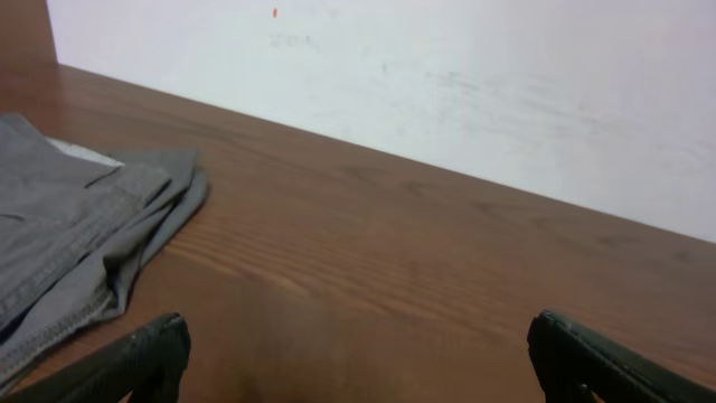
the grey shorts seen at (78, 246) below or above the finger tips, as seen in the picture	Above
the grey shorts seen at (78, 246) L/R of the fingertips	Left
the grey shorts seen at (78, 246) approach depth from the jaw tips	15.2 cm
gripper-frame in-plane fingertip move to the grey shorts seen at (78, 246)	20.7 cm to the left, then 7.4 cm down
